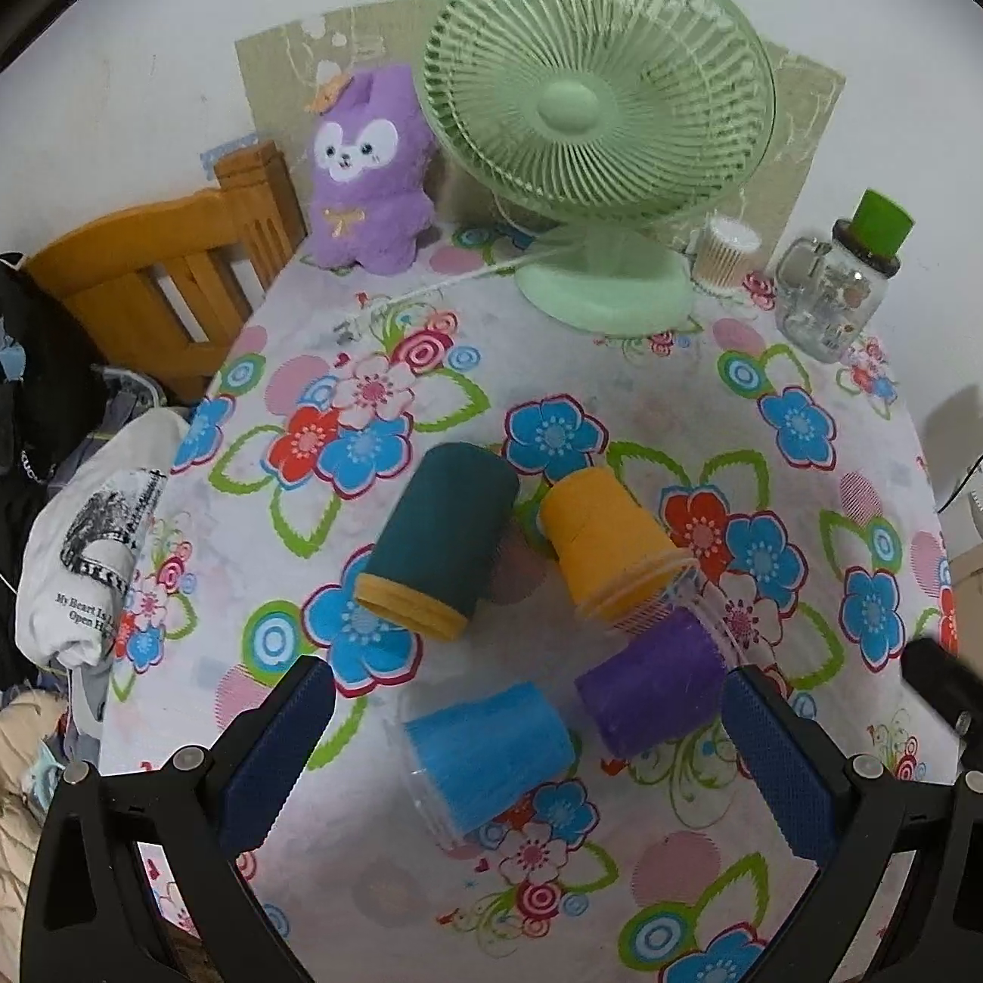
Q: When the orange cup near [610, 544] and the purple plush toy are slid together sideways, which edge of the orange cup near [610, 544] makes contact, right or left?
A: left
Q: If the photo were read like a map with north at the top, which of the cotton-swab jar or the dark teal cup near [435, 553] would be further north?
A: the cotton-swab jar
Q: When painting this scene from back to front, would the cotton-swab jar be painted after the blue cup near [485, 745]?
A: no
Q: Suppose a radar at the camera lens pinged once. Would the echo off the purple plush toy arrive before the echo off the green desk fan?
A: no
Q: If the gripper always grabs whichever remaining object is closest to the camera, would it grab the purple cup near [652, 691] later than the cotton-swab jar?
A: no
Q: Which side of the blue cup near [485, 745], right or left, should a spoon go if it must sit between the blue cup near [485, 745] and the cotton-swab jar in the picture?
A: right
